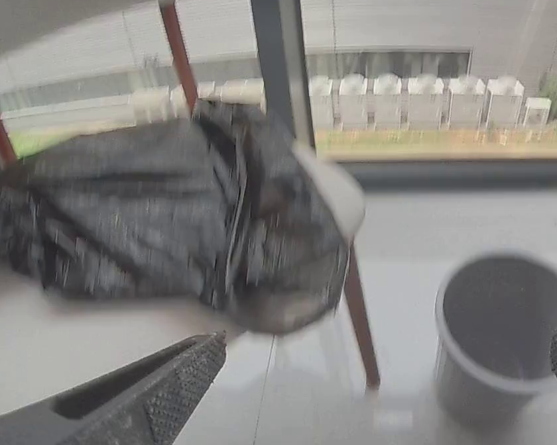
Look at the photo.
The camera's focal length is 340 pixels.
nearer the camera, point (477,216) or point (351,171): point (477,216)
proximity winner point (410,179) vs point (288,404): point (288,404)
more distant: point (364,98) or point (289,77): point (364,98)
